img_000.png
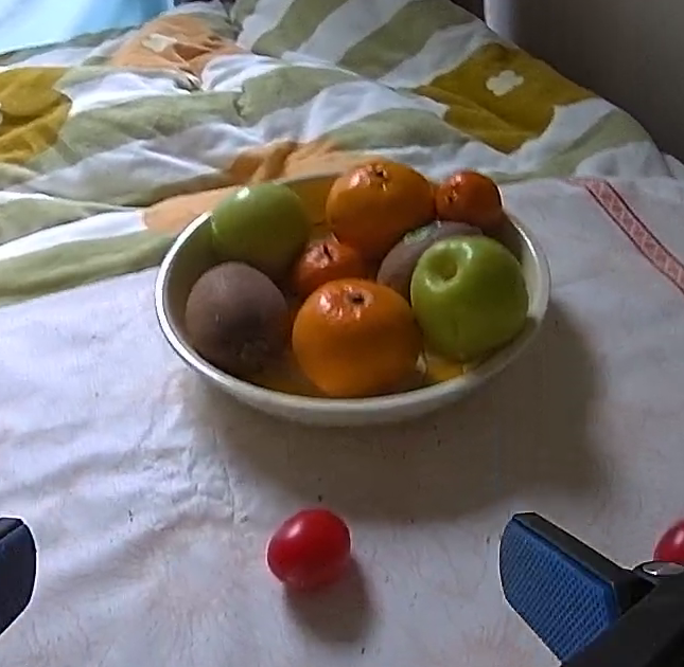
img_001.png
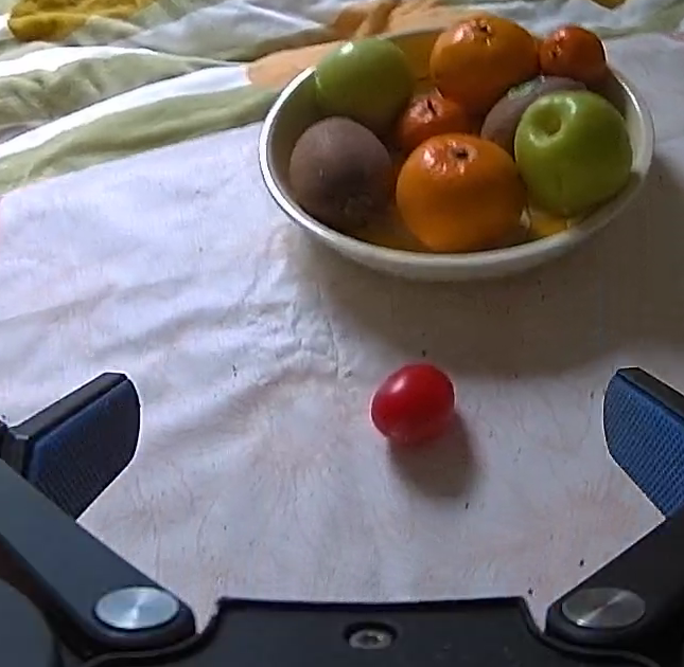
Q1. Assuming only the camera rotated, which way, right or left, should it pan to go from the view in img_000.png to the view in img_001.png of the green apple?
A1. Left.

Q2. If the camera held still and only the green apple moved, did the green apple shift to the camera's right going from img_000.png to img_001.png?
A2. Yes.

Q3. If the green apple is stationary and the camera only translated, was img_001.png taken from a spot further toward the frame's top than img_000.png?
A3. No.

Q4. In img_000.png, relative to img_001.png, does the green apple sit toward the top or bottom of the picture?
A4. Bottom.

